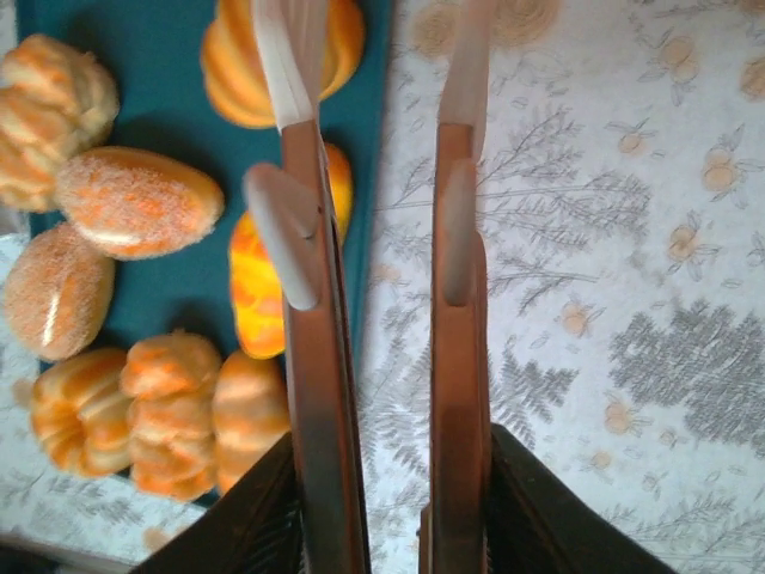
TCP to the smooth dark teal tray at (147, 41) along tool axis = 0.262 m
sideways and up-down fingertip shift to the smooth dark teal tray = Left 0.154 m; up 0.082 m
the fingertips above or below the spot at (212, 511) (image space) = Above
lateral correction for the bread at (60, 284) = Left
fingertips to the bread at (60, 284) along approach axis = 0.194 m
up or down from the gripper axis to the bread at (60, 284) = Down
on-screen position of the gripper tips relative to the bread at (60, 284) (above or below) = Below
